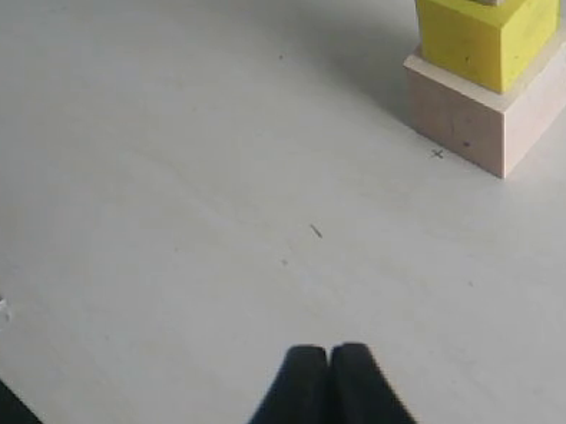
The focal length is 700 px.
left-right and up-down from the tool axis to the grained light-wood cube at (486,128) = right by 11.0 centimetres and down by 4.0 centimetres
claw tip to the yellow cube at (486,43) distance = 32.7 centimetres
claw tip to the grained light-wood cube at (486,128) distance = 36.3 centimetres
